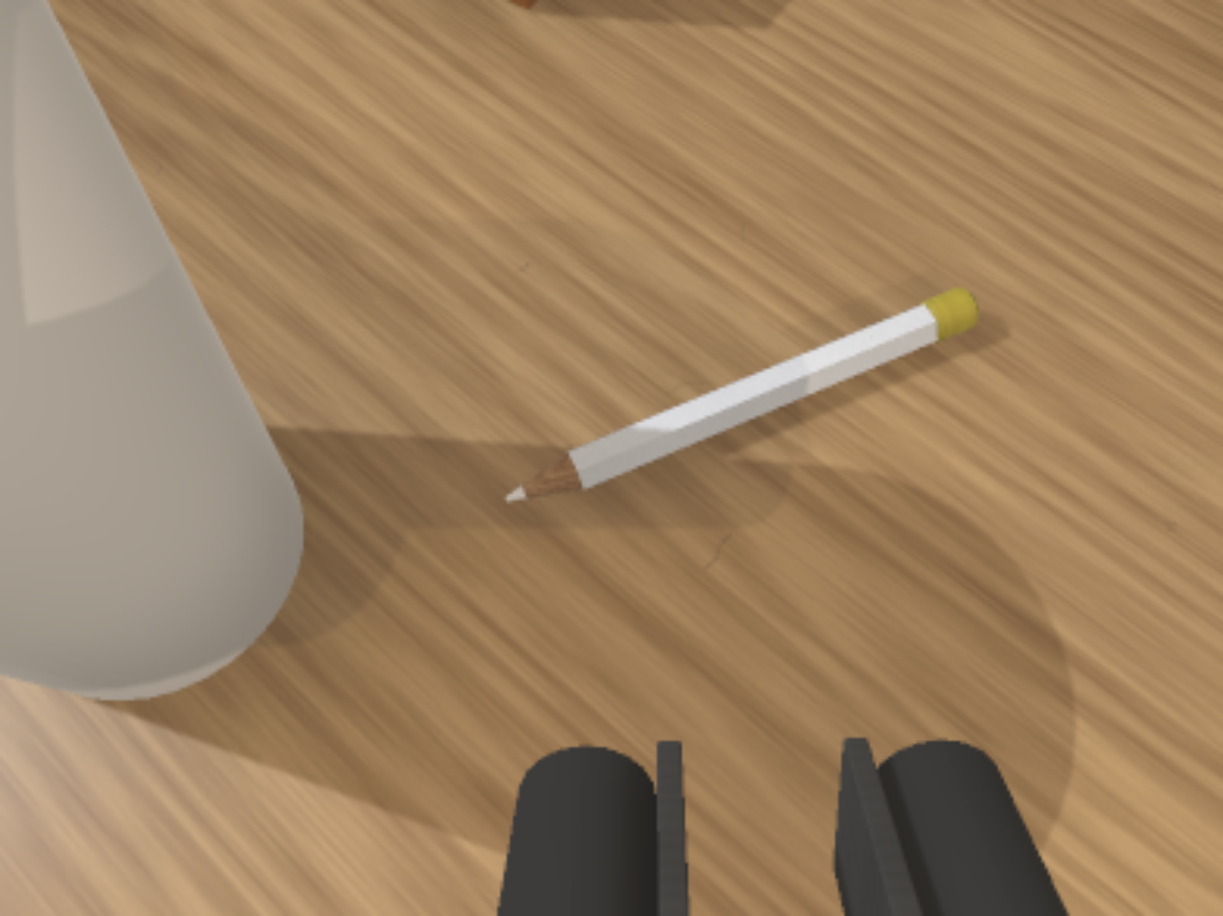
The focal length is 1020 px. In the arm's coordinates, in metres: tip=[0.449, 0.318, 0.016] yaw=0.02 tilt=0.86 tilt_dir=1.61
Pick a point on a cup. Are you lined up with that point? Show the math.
Cup: at (39, 361)
Going straight down, the gripper lands at: (734, 862)
Error right in the picture ≈ -0.067 m
Error up in the picture ≈ 0.038 m
Picture right, in the arm's axes = (cos(yaw), sin(yaw)) = (cos(0.02), sin(0.02)) = (1.000, 0.020)
Picture up, in the arm's axes = (-sin(yaw), cos(yaw)) = (-0.020, 1.000)
Move = error right · picture right + error up · picture up = -0.067 · (1.000, 0.020) + 0.038 · (-0.020, 1.000) = (-0.068, 0.037) m
New position = tip + move = (0.449, 0.318) + (-0.068, 0.037) = (0.381, 0.355) m
Length of the move = √((-0.068)² + 0.037²) = 0.077 m
Lined up (within 0.02 m)? 0.077 ≥ 0.02, so no
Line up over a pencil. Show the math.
Pencil: at (755, 395)
Going straight down, the gripper lands at: (734, 862)
Error right in the picture ≈ 0.008 m
Error up in the picture ≈ 0.078 m
Picture right, in the arm's axes = (cos(yaw), sin(yaw)) = (cos(0.02), sin(0.02)) = (1.000, 0.020)
Picture up, in the arm's axes = (-sin(yaw), cos(yaw)) = (-0.020, 1.000)
Move = error right · picture right + error up · picture up = 0.008 · (1.000, 0.020) + 0.078 · (-0.020, 1.000) = (0.006, 0.078) m
New position = tip + move = (0.449, 0.318) + (0.006, 0.078) = (0.455, 0.396) m
Length of the move = √(0.006² + 0.078²) = 0.078 m
Lined up before the move (within 0.02 m)? 0.078 ≥ 0.02, so no
